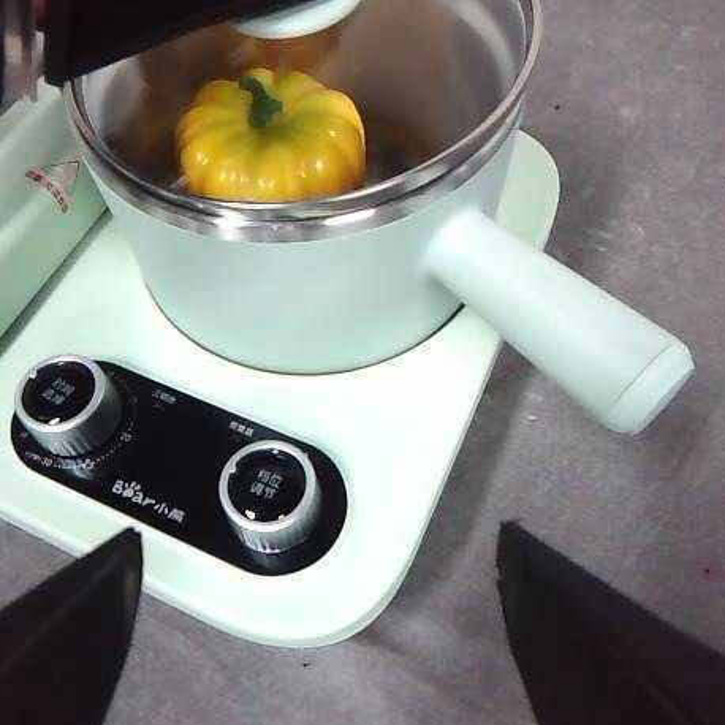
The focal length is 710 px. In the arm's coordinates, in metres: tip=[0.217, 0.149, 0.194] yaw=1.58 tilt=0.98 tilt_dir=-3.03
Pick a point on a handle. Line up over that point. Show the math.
Handle: at (611, 356)
Spot straight below the gripper: (381, 723)
Offset right in the picture: about 0.075 m
Offset up in the picture: about 0.073 m
Picture right, in the arm's axes = (cos(yaw), sin(yaw)) = (cos(1.58), sin(1.58)) = (-0.009, 1.000)
Picture up, in the arm's axes = (-sin(yaw), cos(yaw)) = (-1.000, -0.009)
Move = offset right * picture right + offset up * picture up = 0.075 * (-0.009, 1.000) + 0.073 * (-1.000, -0.009) = (-0.074, 0.074) m
New position = tip + move = (0.217, 0.149) + (-0.074, 0.074) = (0.143, 0.223) m
Length of the move = sqrt((-0.074)^2 + 0.074^2) = 0.105 m
Lined up before moving (within 0.02 m)? 0.105 >= 0.02, so no
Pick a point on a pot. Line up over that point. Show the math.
Pot: at (333, 284)
Spot straight below the gripper: (381, 723)
Offset right in the picture: about -0.004 m
Offset up in the picture: about 0.110 m
Picture right, in the arm's axes = (cos(yaw), sin(yaw)) = (cos(1.58), sin(1.58)) = (-0.009, 1.000)
Picture up, in the arm's axes = (-sin(yaw), cos(yaw)) = (-1.000, -0.009)
Move = offset right * picture right + offset up * picture up = -0.004 * (-0.009, 1.000) + 0.110 * (-1.000, -0.009) = (-0.110, -0.005) m
New position = tip + move = (0.217, 0.149) + (-0.110, -0.005) = (0.107, 0.144) m
Length of the move = sqrt((-0.110)^2 + (-0.005)^2) = 0.110 m
Lined up before moving (within 0.02 m)? 0.110 >= 0.02, so no
